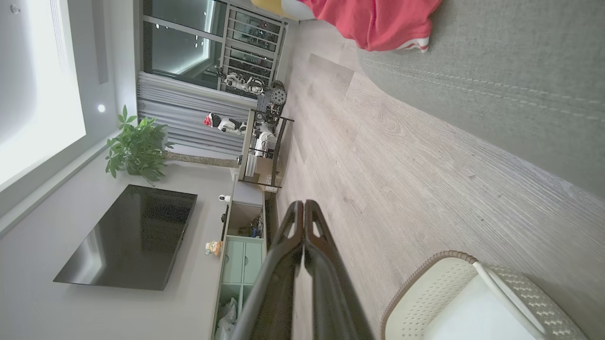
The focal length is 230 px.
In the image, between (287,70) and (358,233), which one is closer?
(358,233)

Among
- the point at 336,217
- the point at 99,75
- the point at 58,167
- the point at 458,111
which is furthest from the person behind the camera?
the point at 99,75

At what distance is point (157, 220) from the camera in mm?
2420

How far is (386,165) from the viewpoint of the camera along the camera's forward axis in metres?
0.840

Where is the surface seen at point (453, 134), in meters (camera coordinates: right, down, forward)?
(0.379, -0.090, 0.589)

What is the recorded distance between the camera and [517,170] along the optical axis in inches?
17.37

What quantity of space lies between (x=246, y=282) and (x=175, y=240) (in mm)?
1003

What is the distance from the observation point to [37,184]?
244.1 centimetres

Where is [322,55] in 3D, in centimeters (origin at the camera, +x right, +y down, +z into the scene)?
(16.2, -91.0, 185.7)

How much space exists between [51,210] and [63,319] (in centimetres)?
126.3

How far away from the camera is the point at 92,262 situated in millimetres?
1929

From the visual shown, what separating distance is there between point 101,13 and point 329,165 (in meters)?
3.873

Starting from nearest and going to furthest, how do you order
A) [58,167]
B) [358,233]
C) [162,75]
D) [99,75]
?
[358,233]
[58,167]
[99,75]
[162,75]

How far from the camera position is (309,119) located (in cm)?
191.1

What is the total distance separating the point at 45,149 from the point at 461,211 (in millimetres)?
3915

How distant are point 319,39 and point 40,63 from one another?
117.08 inches

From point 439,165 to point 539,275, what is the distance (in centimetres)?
30.5

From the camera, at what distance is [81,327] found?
158.5cm

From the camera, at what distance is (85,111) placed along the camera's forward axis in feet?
10.066

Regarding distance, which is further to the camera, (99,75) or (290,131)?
(99,75)

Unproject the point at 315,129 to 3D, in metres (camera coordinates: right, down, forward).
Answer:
(0.097, -0.294, 1.711)

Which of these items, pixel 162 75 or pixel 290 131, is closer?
pixel 290 131

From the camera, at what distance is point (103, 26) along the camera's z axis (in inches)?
121.70
